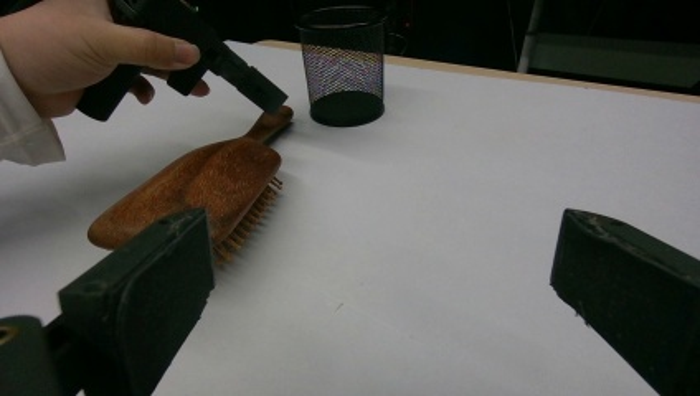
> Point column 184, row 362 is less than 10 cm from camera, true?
no
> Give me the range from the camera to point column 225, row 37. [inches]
61.2 in
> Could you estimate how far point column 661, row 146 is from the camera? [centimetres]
30.7 cm
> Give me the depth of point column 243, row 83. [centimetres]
28.7 cm
